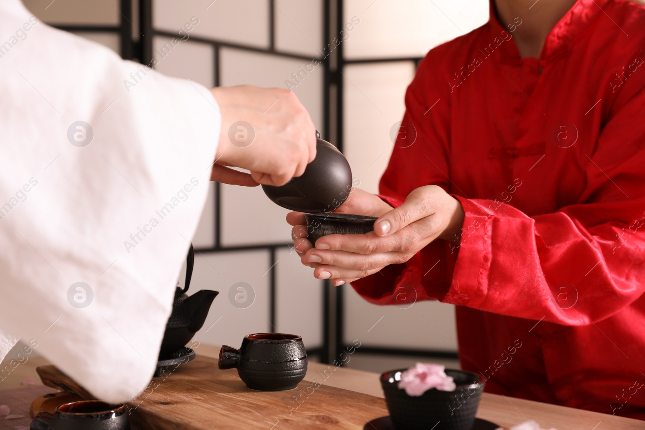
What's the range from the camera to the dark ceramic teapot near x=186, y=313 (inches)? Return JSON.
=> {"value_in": 42.8}
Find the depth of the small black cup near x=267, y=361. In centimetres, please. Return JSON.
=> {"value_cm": 98.4}
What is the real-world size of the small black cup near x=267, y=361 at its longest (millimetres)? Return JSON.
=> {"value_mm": 104}
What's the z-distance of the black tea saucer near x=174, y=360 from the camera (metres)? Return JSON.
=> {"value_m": 1.053}
